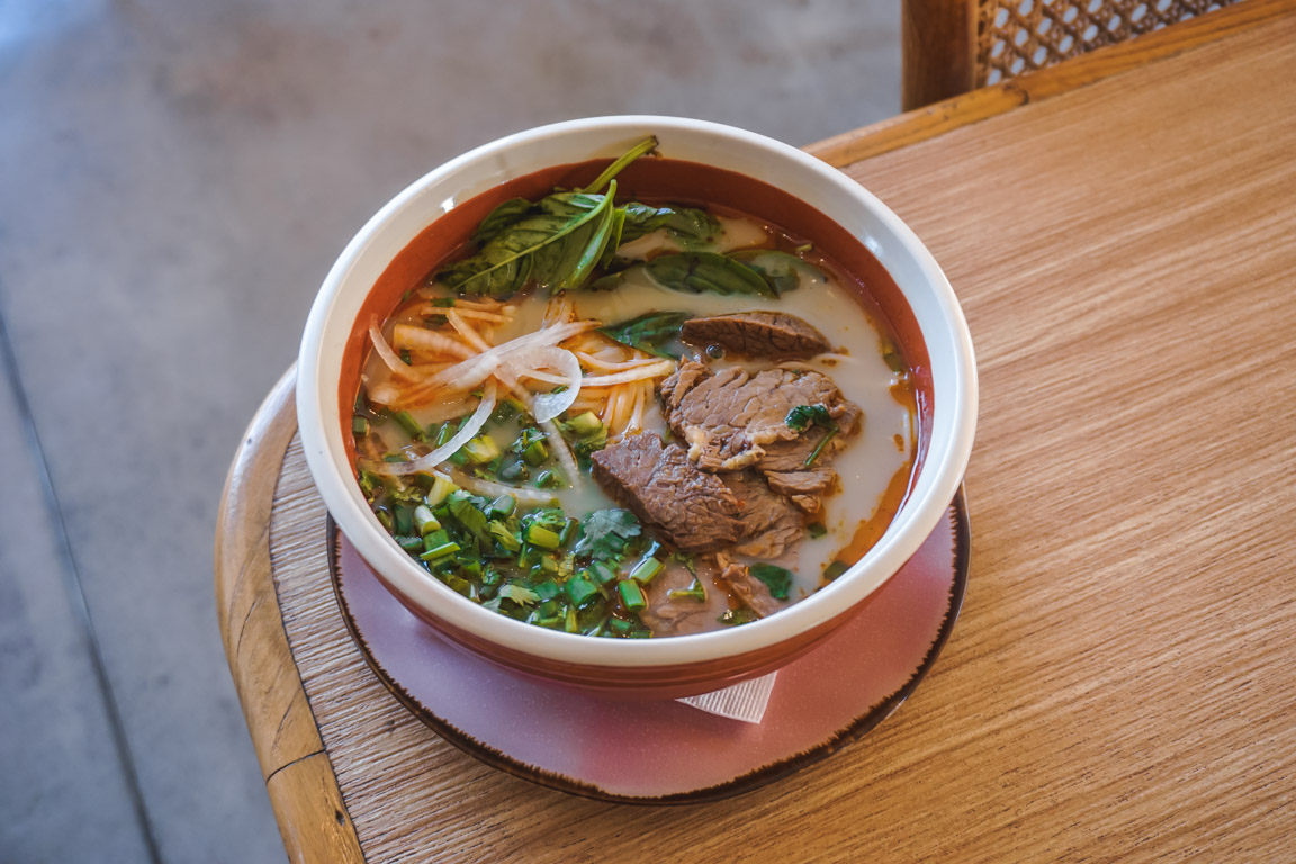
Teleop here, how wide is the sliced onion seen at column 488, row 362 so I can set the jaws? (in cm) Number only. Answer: 0.8
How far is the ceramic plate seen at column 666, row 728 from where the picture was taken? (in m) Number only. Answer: 0.430
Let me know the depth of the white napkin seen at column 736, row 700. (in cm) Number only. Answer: 42.7
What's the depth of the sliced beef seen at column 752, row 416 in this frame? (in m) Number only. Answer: 0.484
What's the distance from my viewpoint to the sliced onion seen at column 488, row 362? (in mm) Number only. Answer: 495
